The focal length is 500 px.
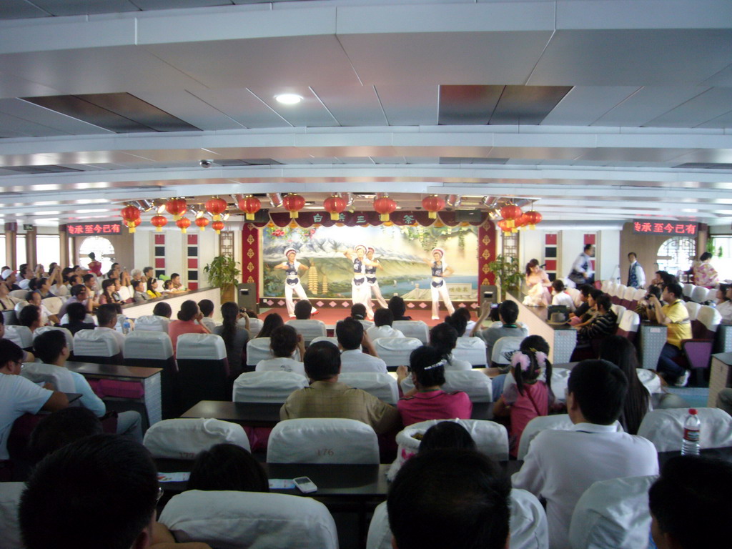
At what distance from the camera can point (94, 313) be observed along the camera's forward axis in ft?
30.0

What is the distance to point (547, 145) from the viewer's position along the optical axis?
511cm

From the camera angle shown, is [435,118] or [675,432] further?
[435,118]

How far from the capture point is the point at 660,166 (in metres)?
6.98

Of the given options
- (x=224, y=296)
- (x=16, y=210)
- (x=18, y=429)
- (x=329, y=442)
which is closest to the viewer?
(x=329, y=442)

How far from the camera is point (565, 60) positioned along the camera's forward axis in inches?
113

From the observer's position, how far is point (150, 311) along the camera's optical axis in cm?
1151

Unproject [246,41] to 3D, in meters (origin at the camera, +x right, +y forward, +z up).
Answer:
(-0.63, 2.66, 1.23)

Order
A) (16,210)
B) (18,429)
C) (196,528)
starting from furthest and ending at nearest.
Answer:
1. (16,210)
2. (18,429)
3. (196,528)

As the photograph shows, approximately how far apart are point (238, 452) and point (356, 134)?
3994mm

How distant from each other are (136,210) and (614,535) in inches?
369

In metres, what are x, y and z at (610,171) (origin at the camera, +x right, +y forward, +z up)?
(3.49, 7.17, 1.47)

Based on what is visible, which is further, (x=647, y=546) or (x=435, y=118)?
(x=435, y=118)

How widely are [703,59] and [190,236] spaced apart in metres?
16.2

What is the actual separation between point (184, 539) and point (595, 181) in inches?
291

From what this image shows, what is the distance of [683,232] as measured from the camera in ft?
37.7

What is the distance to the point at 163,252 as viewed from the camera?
17.4 m

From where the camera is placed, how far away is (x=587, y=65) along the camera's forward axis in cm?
295

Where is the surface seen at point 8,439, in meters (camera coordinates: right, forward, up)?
(-2.08, 2.92, -0.96)

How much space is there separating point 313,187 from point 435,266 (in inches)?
218

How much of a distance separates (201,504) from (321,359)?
1529 millimetres

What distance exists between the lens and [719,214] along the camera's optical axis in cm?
1189
